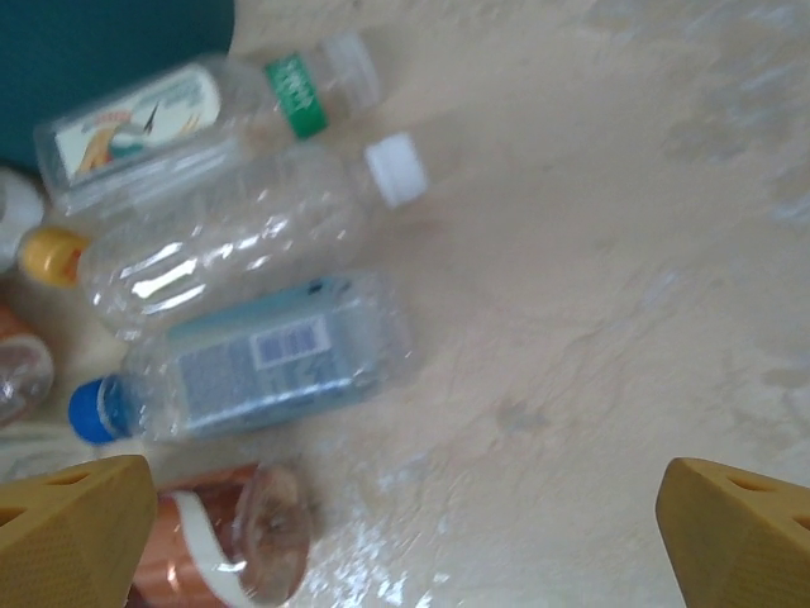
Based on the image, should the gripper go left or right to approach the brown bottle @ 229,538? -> Left
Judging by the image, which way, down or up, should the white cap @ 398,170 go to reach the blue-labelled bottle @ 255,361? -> Down
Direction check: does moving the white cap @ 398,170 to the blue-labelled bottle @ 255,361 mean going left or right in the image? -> Left
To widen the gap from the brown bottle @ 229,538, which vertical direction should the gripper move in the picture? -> Up
